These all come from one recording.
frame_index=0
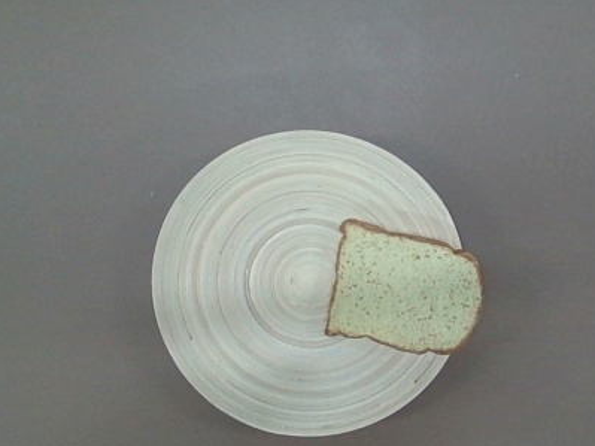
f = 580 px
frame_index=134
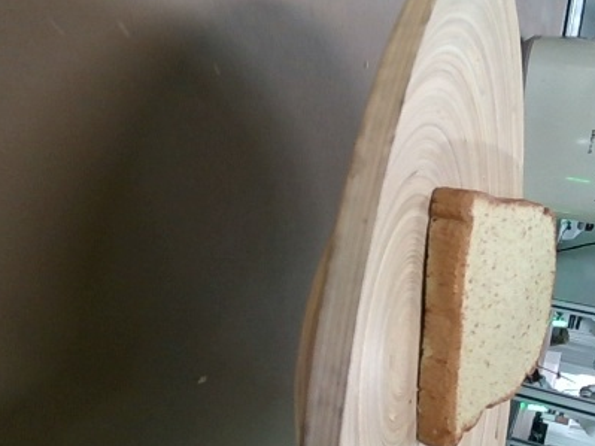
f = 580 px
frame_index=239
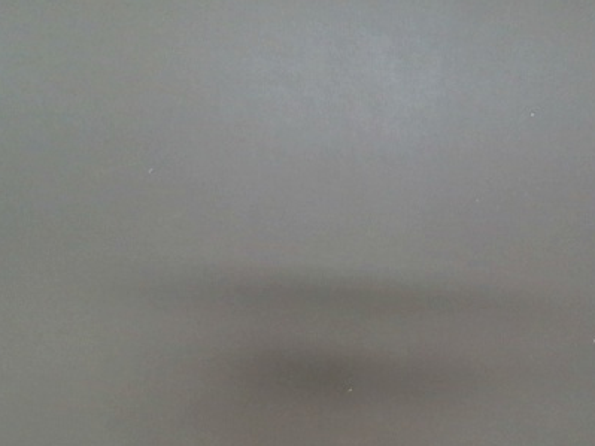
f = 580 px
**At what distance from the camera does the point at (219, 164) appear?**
About 574 mm.

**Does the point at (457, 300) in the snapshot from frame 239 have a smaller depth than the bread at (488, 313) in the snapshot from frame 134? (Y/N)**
N.

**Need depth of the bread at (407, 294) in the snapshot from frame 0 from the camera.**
About 532 mm.

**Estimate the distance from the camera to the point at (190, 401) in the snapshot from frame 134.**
About 237 mm.

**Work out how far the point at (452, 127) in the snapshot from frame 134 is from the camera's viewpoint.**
About 217 mm.

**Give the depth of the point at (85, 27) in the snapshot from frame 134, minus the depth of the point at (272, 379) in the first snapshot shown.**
-408 mm.

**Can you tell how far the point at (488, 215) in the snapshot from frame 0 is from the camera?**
About 565 mm.

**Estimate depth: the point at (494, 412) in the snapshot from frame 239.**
About 566 mm.

